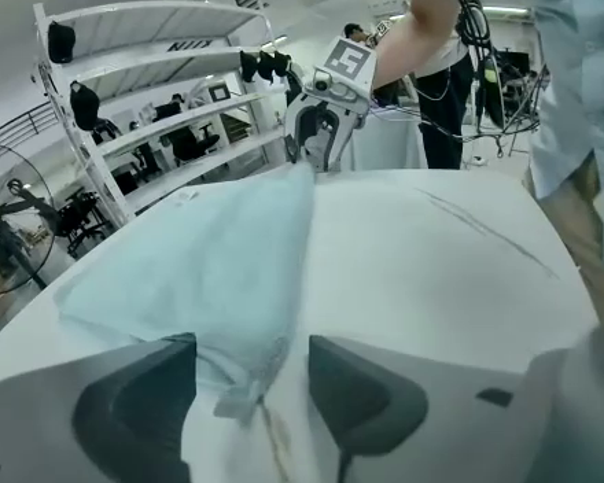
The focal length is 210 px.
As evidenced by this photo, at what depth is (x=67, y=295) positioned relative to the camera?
185 millimetres

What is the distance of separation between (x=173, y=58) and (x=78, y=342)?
1601 millimetres

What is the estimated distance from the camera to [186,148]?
90.72 inches

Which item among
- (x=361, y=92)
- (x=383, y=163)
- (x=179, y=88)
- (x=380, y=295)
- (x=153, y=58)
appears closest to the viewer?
(x=380, y=295)

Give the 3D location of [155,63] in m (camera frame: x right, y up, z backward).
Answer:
(-0.832, 1.128, -0.828)

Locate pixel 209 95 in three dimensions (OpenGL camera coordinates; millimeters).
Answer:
(-681, 1183, -1331)

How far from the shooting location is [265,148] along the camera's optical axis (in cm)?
256.8

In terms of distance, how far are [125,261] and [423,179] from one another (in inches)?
16.84

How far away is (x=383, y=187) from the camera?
10.37 inches

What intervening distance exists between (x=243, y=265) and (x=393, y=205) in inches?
6.67

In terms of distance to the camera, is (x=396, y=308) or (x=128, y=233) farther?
(x=128, y=233)

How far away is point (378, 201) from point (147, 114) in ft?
21.534

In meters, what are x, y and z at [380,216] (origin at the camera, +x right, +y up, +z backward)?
(0.081, 0.025, -0.212)

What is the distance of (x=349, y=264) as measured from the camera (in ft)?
0.547

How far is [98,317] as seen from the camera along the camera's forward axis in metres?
0.150

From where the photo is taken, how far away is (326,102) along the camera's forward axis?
11.41 inches

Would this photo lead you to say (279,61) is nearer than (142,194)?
No

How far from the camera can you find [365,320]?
4.90 inches

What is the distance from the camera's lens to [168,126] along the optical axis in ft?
3.307

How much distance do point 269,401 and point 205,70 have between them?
235.3 centimetres

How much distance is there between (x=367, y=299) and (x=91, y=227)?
2894mm

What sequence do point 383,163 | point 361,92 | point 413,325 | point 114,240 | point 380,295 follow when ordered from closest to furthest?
point 413,325, point 380,295, point 361,92, point 114,240, point 383,163

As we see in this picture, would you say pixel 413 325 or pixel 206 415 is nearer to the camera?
pixel 206 415
